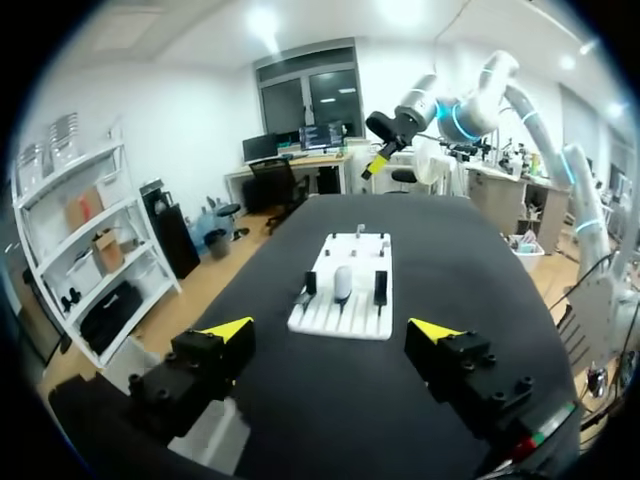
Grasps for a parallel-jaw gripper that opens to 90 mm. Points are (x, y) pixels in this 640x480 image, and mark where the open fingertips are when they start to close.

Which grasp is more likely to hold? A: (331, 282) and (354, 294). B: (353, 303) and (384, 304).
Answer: A

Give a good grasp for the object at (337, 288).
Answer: [[329, 288], [357, 290]]

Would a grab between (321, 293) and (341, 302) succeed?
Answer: No

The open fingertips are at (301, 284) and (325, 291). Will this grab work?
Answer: Yes

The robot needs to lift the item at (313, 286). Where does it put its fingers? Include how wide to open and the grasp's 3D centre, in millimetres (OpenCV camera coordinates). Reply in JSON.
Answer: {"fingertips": [[297, 283], [323, 298]], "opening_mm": 65, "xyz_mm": [-35, 80, 356]}

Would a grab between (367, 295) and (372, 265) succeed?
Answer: No

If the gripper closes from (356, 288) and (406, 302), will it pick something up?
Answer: No

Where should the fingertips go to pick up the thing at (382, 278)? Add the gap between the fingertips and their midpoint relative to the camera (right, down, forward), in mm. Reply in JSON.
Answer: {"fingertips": [[368, 294], [392, 295]], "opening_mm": 40, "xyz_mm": [83, 82, 327]}

